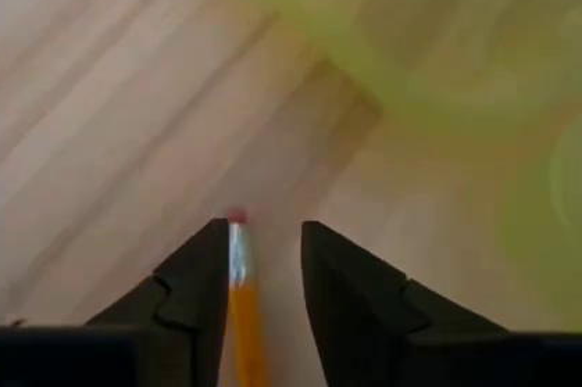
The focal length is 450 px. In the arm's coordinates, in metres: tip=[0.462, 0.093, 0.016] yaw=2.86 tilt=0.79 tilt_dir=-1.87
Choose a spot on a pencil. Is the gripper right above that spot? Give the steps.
Pencil: pixel (246, 316)
Going straight down, the gripper lands at: (265, 268)
Error right in the picture ~ -0.006 m
Error up in the picture ~ -0.013 m
Picture right, in the arm's axes = (cos(yaw), sin(yaw)) = (cos(2.86), sin(2.86)) = (-0.961, 0.278)
Picture up, in the arm's axes = (-sin(yaw), cos(yaw)) = (-0.278, -0.961)
Move = error right * picture right + error up * picture up = -0.006 * (-0.961, 0.278) + (-0.013) * (-0.278, -0.961) = (0.009, 0.011) m
New position = tip + move = (0.462, 0.093) + (0.009, 0.011) = (0.471, 0.104) m
Length of the move = sqrt(0.009**2 + 0.011**2) = 0.014 m
Lined up (within 0.02 m)? 0.014 < 0.02, so yes
